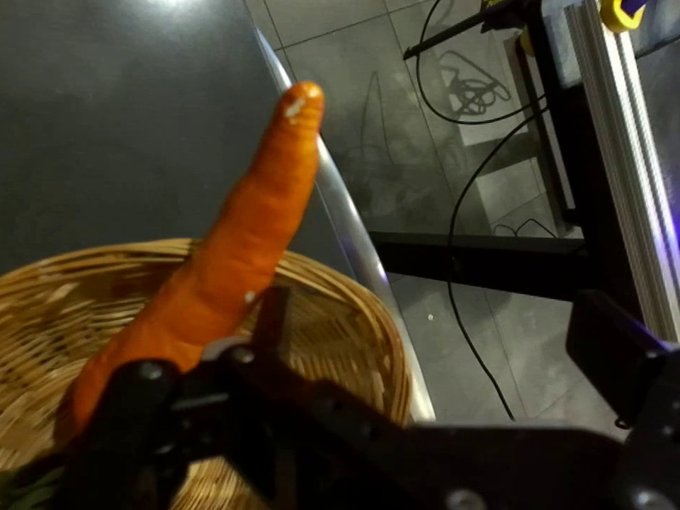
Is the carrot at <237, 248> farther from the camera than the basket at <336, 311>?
Nope
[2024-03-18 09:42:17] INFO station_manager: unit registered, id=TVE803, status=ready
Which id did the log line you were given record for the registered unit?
The log line recorded the id TVE803.
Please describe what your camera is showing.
The view looks down past black gripper parts at a carrot sticking up out of a wicker basket on a dark table, with cables and a metal frame over a grey tiled floor to the right.
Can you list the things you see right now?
I see an orange carrot, a wicker basket, a dark table with a shiny metal edge, black cables, a metal frame and a tiled floor.
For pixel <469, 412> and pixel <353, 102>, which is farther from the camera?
pixel <469, 412>
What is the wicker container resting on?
The wicker basket is resting on the dark table, near its shiny edge.
